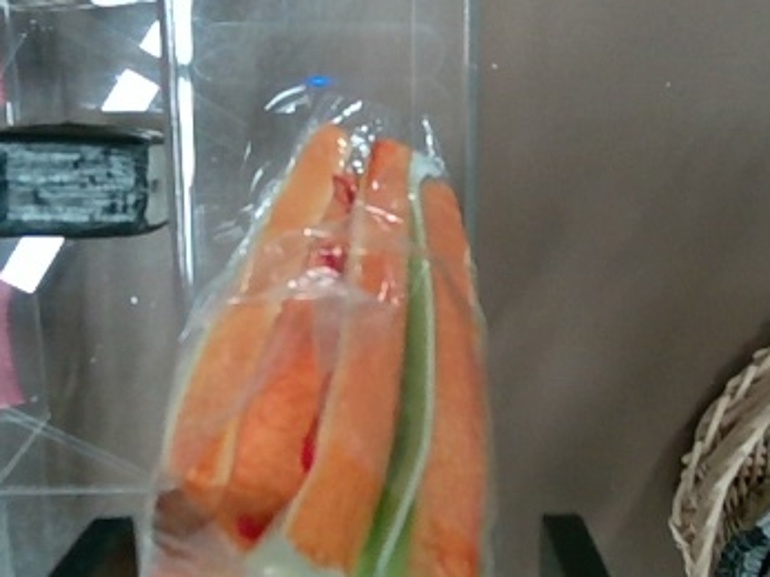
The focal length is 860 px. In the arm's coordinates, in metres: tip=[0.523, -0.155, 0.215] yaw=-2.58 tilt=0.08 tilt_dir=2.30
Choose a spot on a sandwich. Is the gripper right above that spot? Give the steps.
Sandwich: at (327, 409)
Where the gripper would land: (344, 536)
Gap right in the image ≈ -0.002 m
Gap up in the image ≈ 0.029 m
Image right, in the arm's axes = (cos(yaw), sin(yaw)) = (cos(-2.58), sin(-2.58)) = (-0.846, -0.533)
Image up, in the arm's axes = (-sin(yaw), cos(yaw)) = (0.533, -0.846)
Move = gap right × image right + gap up × image up = -0.002 × (-0.846, -0.533) + 0.029 × (0.533, -0.846) = (0.017, -0.023) m
Target = tip + move = (0.523, -0.155) + (0.017, -0.023) = (0.540, -0.178) m
Length of the move = √(0.017² + (-0.023)²) = 0.029 m
Lined up (within 0.02 m)? 0.029 ≥ 0.02, so no
